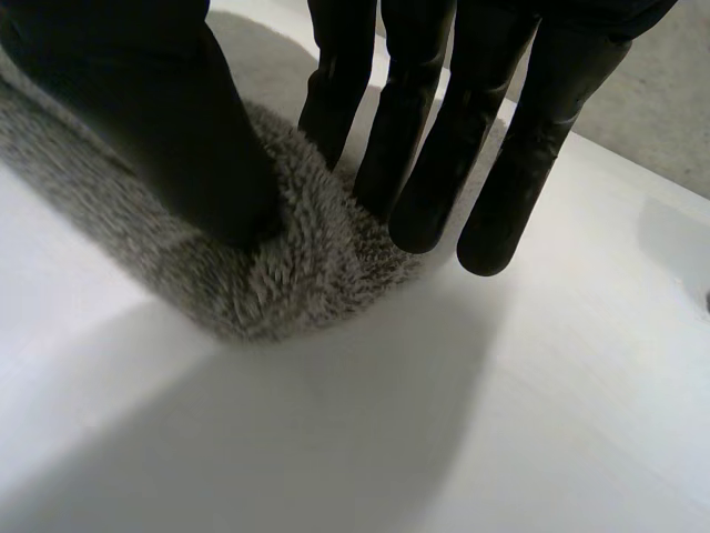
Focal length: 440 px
Prompt: Camera-to-point (665, 116) range?
1: 35 cm
2: 23 cm
3: 53 cm
Response: 3

Prompt: How much farther than point (703, 412) is point (625, 107) from the camera?
1: 38 cm
2: 75 cm
Response: 1

Prompt: Which is closer to where the photo was taken from, point (690, 33) or point (707, 249)?
1: point (690, 33)
2: point (707, 249)
Response: 2

Prompt: Please tell me the depth of point (676, 147) as seen from the camera.
1: 28 cm
2: 53 cm
Response: 2

Prompt: If I drew a straight line from point (690, 33) to point (625, 107), how long would it be?
1: 16 cm
2: 9 cm
Response: 2

Prompt: how about point (693, 218), is it farther than 20 cm from the camera
1: Yes
2: No
Response: 1

